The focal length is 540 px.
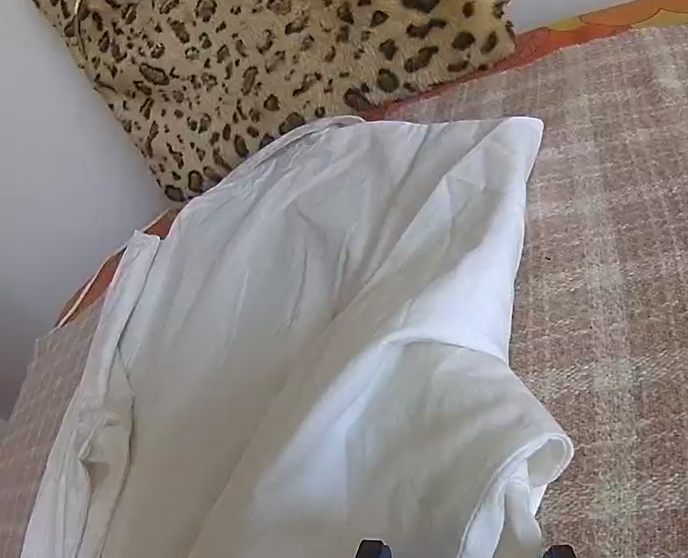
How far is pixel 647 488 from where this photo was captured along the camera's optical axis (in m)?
0.113

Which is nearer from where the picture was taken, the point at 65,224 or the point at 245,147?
the point at 245,147

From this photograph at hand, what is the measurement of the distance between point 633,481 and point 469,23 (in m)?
0.298

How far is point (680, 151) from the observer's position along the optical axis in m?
0.181

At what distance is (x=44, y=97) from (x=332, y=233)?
20.30 inches

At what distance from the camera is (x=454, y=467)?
0.390 ft

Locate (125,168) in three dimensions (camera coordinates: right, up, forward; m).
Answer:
(-0.279, 0.151, 0.644)

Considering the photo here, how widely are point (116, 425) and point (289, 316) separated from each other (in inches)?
4.93

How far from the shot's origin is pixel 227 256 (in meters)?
0.332

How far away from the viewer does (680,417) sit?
0.119 m

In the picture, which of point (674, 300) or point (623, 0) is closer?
point (674, 300)

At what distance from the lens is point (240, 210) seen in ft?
1.215

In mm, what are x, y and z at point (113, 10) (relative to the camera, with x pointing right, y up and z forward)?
(-217, 254, 420)

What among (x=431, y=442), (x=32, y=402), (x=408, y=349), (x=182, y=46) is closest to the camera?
(x=431, y=442)

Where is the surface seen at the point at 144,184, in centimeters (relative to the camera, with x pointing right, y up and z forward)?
(-25.6, 13.1, 65.9)

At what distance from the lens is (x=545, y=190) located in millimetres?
208

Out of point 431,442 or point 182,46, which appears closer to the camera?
point 431,442

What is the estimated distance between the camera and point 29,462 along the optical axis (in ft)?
1.467

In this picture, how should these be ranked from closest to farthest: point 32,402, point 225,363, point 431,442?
point 431,442
point 225,363
point 32,402

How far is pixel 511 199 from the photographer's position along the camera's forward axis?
195 millimetres

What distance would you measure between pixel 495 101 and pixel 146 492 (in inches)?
10.65

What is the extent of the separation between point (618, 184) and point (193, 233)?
29.6 cm

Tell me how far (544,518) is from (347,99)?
32.2 cm
